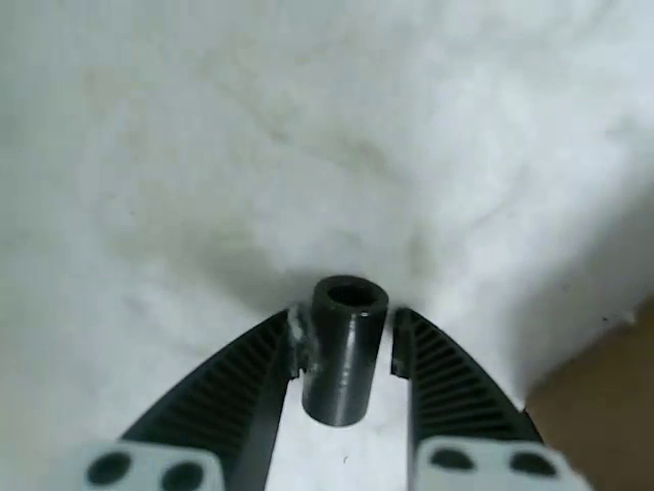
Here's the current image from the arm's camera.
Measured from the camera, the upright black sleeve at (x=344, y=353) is 11.6 cm away.
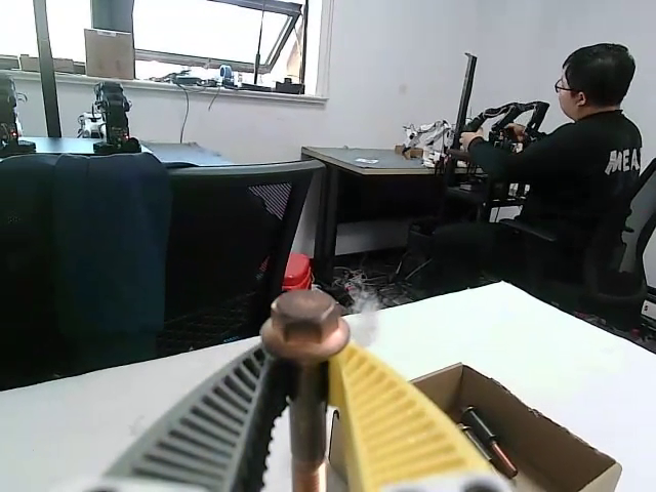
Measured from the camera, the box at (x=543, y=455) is 38.9 cm away.
